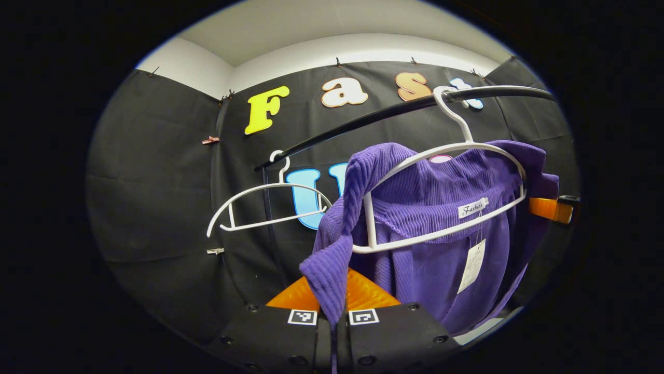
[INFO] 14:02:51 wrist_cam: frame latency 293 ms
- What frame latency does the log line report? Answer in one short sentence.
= The log line reports a frame latency of 293 ms.
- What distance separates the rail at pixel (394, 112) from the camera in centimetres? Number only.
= 18.3
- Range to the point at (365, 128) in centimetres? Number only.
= 64.8
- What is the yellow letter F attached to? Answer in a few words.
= The black cloth backdrop
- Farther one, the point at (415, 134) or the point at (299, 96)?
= point at (299, 96)
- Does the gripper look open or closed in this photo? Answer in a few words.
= Closed, or nearly so
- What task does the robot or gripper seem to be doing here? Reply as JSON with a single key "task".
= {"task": "handling clothing on a hanging rail"}
